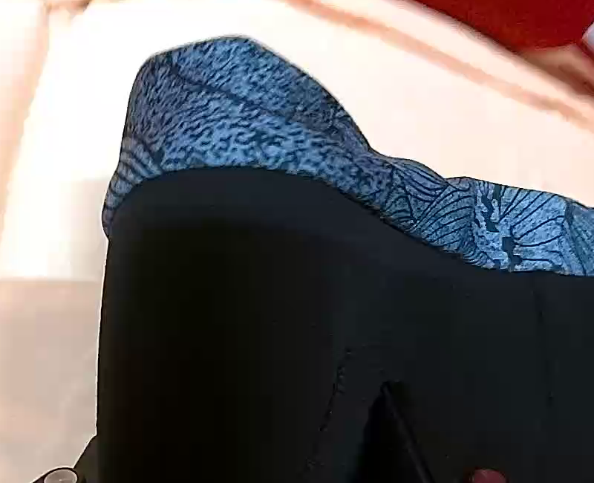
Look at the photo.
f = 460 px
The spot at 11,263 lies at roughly 18.4 centimeters from the camera.
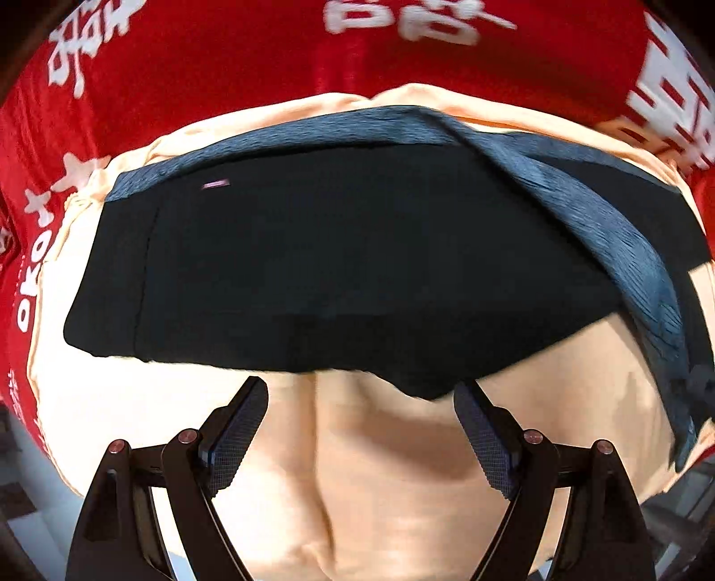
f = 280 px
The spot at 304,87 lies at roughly 20.2 centimeters from the camera.
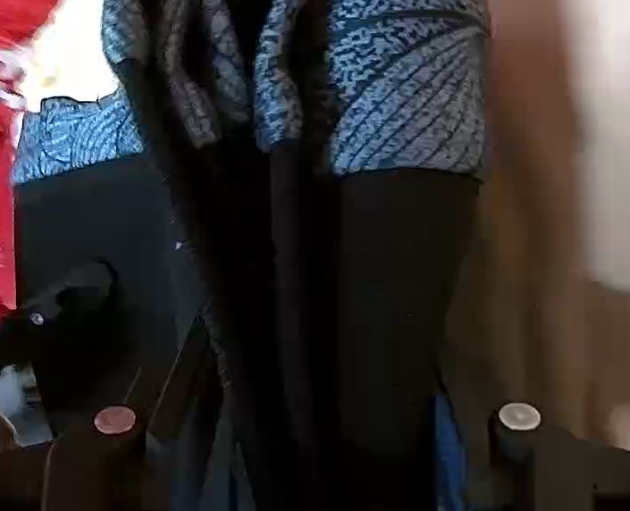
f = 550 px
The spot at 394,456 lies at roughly 8.7 centimeters from the camera.
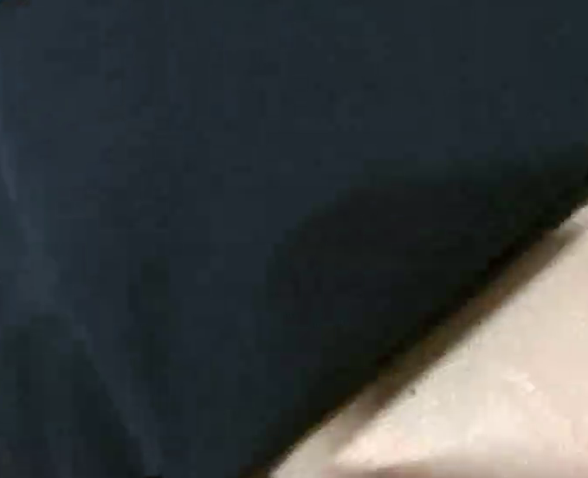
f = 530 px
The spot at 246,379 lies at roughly 13.1 centimeters from the camera.
